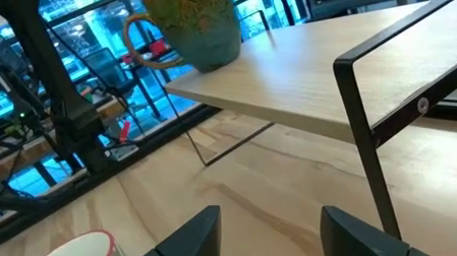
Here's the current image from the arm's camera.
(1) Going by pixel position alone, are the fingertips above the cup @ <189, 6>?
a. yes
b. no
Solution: b
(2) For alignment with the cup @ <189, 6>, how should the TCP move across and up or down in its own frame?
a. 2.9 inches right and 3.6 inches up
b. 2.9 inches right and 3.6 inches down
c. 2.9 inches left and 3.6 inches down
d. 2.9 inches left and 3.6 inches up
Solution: d
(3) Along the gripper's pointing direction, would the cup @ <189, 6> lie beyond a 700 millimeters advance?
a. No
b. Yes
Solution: a
